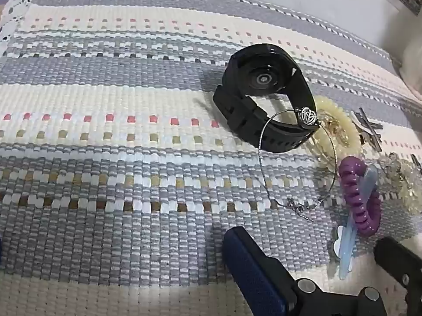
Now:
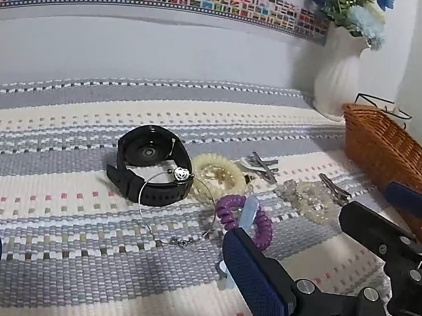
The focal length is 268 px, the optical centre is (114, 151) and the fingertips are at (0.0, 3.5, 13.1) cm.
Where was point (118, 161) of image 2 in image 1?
[229, 83]
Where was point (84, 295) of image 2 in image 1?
[178, 271]
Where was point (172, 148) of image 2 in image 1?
[290, 79]
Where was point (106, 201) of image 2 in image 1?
[210, 134]
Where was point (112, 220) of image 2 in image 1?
[218, 162]
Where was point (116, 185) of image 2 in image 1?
[225, 114]
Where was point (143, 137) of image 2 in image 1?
[260, 58]
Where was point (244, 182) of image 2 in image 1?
[359, 142]
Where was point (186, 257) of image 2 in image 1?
[301, 228]
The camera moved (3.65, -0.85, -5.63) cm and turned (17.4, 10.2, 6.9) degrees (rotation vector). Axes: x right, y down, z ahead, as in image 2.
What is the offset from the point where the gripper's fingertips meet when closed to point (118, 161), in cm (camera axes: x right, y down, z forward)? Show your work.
Same point in image 1: (229, 83)
Lens distortion: too large to triangulate
Depth ≈ 21.2 cm
Right of the camera = (x - centre x) × depth / focal length = (118 - 114) × 21.2 / 268 = 0.3 cm
Down from the camera = (y - centre y) × depth / focal length = (161 - 151) × 21.2 / 268 = 0.8 cm
From the fingertips = (right, down, depth) - fingertips = (0.3, 0.8, 21.2) - (0.0, 3.5, 13.1) = (0.3, -2.7, 8.1) cm
Between the fingers? no
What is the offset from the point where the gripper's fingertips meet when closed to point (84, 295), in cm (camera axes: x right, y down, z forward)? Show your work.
Same point in image 1: (178, 271)
Lens distortion: too large to triangulate
Depth ≈ 14.5 cm
Right of the camera ≈ -1.8 cm
Down from the camera ≈ 8.7 cm
From the fingertips = (right, down, depth) - fingertips = (-1.8, 8.7, 14.5) - (0.0, 3.5, 13.1) = (-1.8, 5.2, 1.4) cm
Between the fingers? no
